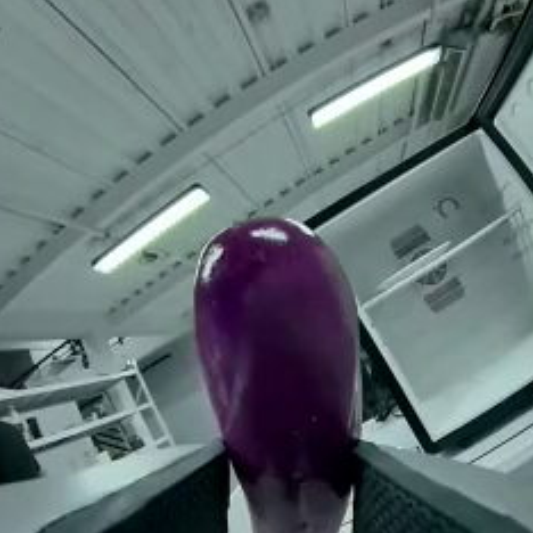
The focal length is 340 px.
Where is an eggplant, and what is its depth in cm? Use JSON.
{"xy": [274, 349], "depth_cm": 8.7}
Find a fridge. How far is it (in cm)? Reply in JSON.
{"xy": [468, 283], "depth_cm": 72.6}
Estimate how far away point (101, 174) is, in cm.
228.1
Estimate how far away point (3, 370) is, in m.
4.275
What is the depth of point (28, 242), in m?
2.404
